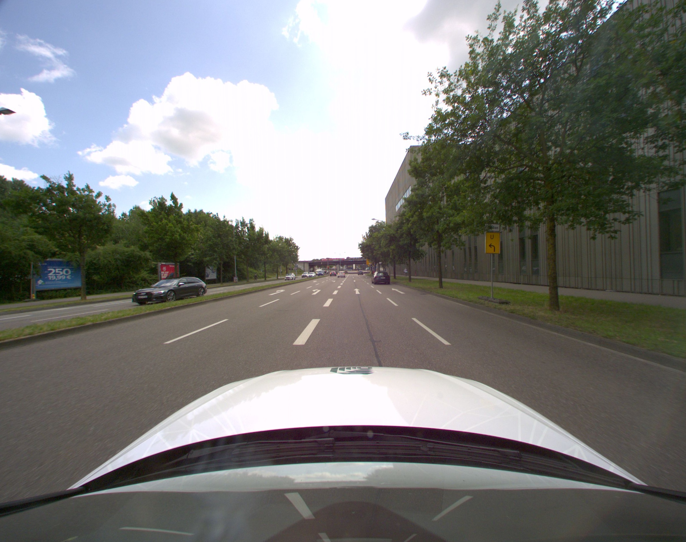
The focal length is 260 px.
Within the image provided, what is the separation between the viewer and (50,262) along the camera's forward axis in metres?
23.9

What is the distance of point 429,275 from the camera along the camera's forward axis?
43.4 meters

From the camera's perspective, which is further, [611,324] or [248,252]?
[248,252]

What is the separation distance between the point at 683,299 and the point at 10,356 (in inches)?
754

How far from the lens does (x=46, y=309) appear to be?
14837 millimetres

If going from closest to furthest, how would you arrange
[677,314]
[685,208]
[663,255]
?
[677,314] → [685,208] → [663,255]

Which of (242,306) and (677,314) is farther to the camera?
(242,306)

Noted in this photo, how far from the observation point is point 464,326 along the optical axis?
6870mm

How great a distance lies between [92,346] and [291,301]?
7902mm

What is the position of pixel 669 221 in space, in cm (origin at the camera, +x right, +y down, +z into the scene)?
(1378, -203, 1098)

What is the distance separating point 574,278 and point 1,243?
129ft

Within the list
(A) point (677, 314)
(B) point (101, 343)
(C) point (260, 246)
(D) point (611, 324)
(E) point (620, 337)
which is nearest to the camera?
(E) point (620, 337)

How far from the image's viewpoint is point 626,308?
8.27 m

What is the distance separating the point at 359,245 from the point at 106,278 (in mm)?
43151

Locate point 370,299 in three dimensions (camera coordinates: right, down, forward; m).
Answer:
(1.20, 1.56, 13.62)

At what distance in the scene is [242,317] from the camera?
27.7ft

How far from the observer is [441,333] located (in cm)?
613

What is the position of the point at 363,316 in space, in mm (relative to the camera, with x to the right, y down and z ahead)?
(524, 1548, 8533)

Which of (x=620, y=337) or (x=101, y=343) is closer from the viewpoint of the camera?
(x=620, y=337)

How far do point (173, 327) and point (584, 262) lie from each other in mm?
19806

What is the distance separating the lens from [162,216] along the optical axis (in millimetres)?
26732

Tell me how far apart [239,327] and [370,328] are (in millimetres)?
3543

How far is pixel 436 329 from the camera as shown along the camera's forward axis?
6.54 m
